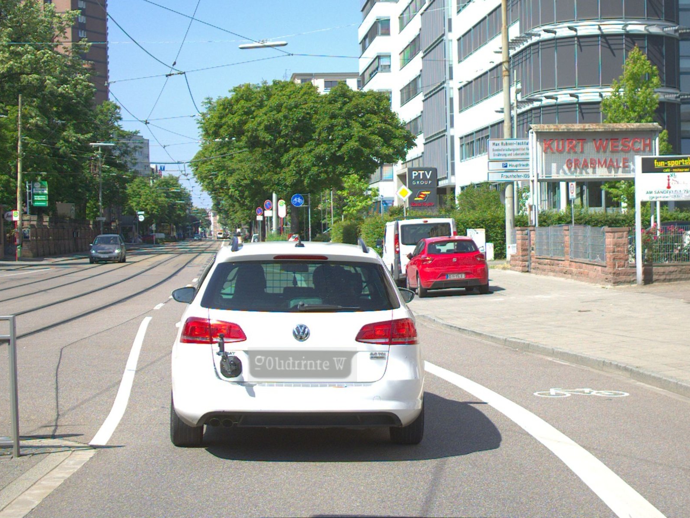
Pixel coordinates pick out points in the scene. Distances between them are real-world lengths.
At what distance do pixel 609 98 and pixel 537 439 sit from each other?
5957cm

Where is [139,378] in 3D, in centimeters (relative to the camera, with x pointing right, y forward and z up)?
(-217, 1561, -125)

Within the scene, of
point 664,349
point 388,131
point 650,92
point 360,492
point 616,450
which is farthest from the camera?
point 388,131

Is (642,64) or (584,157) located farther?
(642,64)

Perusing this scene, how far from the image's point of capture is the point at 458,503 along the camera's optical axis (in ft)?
27.4

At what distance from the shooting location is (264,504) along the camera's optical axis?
27.1ft

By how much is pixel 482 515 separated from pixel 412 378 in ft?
4.28

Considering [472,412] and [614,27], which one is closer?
[472,412]

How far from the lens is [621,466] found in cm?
961

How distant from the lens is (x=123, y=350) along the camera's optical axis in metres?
19.8

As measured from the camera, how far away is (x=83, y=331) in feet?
78.2

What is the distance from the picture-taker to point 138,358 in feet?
59.2

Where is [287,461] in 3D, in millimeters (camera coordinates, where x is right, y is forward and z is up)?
(-372, 9590, -1305)

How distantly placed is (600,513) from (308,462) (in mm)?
2246

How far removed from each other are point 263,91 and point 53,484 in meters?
68.4

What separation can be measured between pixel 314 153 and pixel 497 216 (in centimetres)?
1083

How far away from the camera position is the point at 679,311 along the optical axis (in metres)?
23.7

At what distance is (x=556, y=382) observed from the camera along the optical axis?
15.2m

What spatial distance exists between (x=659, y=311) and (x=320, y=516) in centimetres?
1681

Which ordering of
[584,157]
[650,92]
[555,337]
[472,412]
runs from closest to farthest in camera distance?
[472,412], [555,337], [584,157], [650,92]

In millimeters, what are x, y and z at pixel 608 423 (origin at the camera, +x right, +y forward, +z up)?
(2112, 11826, -1309)

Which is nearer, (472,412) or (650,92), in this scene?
(472,412)

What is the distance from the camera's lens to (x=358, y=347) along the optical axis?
358 inches
